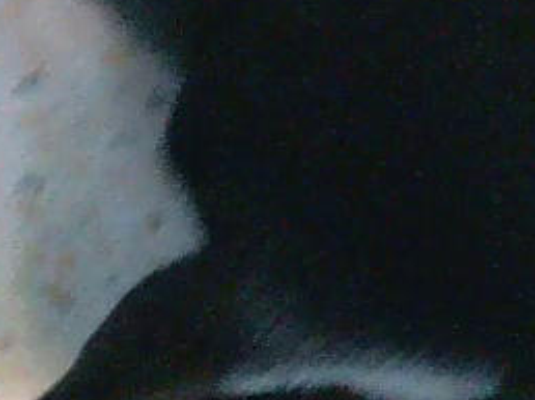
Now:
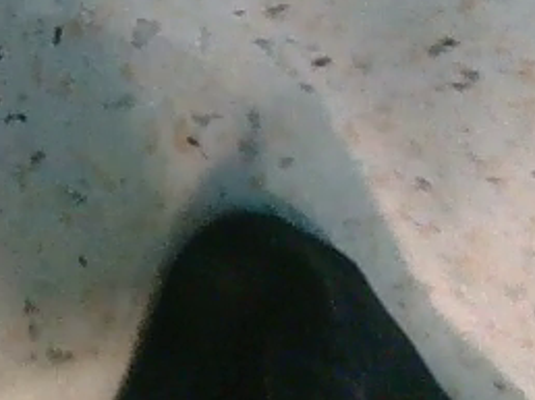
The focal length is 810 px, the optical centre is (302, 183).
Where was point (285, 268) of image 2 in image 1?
moved
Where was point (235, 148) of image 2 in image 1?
moved
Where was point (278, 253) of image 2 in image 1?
moved
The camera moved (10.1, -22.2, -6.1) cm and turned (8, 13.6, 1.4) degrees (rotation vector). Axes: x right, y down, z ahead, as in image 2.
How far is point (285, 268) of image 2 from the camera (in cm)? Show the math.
Same point in image 1: it moved, so can't triangulate
Depth by eye ≈ 10.6 cm
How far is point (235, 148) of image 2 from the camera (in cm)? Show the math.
Same point in image 1: it moved, so can't triangulate
Depth by eye ≈ 10.2 cm
